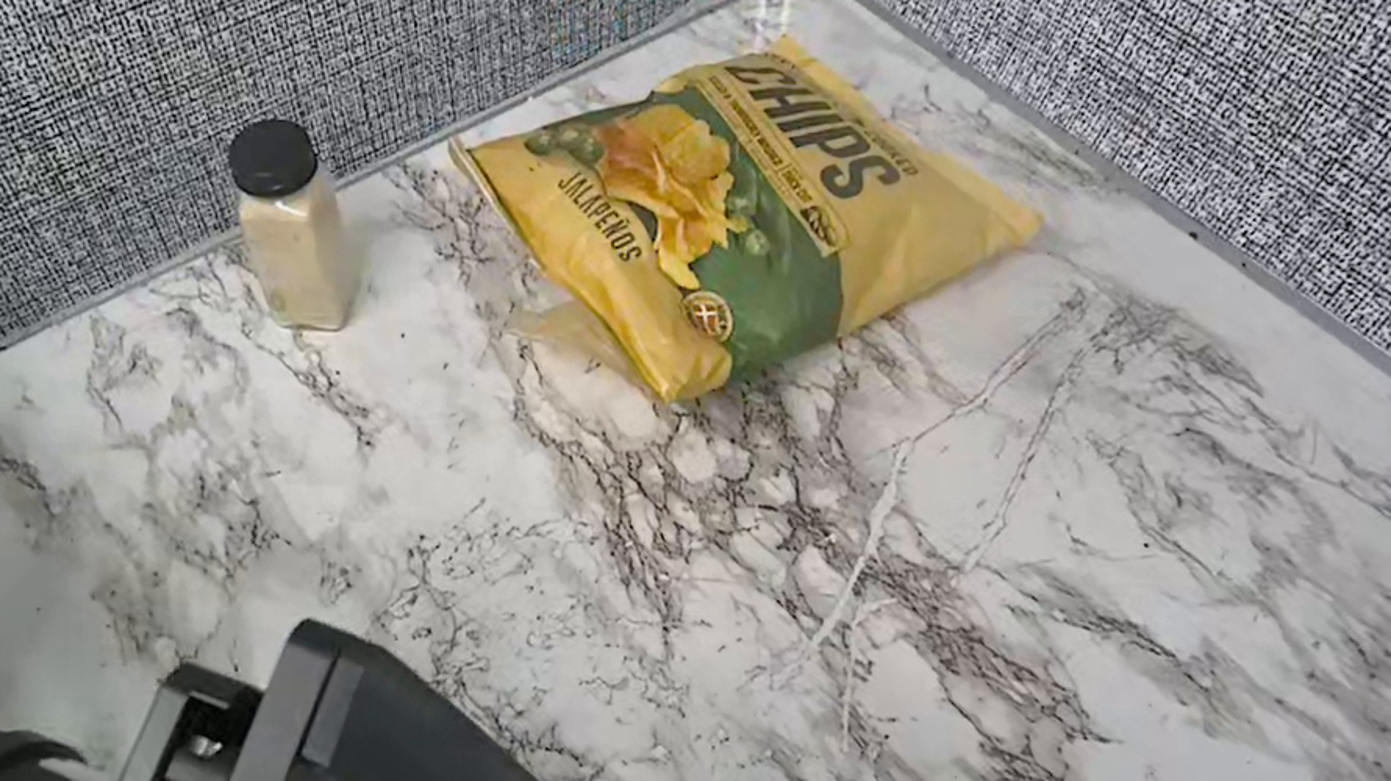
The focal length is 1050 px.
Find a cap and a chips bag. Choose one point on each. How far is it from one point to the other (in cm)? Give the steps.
Cap: at (266, 153), depth ≈ 53.8 cm
Chips bag: at (735, 211), depth ≈ 54.2 cm
Gap across the image ≈ 24.2 cm
Depth gap = 54.2 - 53.8 = 0.4 cm
Distance = sqrt(gap across the image^2 + depth gap^2) = sqrt(24.2^2 + 0.4^2) = 24.2 cm
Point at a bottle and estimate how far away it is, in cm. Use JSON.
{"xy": [297, 244], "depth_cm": 55.8}
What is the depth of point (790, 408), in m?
0.57
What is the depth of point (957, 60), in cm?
75.3
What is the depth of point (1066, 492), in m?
0.53
